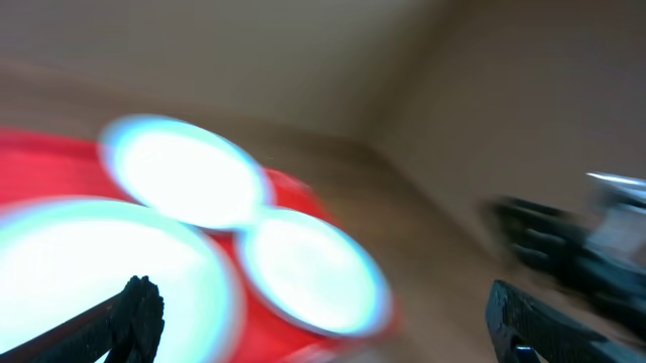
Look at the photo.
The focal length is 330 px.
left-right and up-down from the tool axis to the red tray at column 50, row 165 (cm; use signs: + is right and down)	[-27, 5]
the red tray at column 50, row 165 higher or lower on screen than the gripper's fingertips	higher
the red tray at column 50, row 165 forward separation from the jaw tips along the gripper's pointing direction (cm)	22
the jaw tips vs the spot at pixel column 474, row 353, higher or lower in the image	higher
